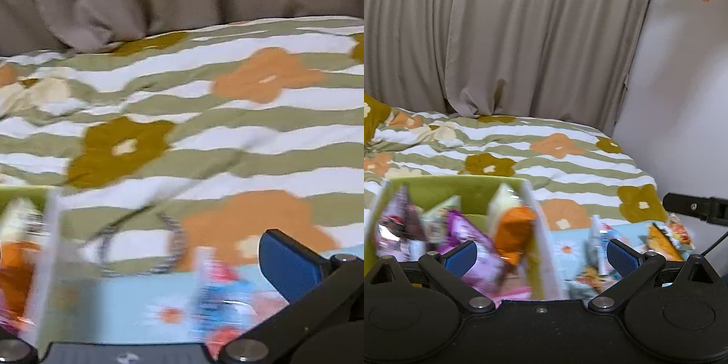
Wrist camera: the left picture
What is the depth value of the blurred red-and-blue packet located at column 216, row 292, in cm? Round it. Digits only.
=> 31
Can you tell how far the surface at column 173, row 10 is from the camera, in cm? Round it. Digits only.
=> 126
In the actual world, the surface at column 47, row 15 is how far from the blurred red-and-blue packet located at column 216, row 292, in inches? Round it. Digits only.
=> 44
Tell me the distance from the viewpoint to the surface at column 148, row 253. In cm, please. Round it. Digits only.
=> 67
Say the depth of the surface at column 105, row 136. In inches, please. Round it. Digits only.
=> 36
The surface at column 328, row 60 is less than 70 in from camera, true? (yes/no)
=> Yes.
